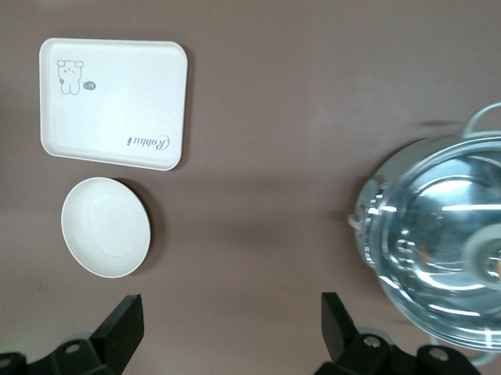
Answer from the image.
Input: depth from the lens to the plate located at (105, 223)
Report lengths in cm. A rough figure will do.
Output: It's roughly 60 cm from the lens.
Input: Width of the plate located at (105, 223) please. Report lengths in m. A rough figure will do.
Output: roughly 0.20 m
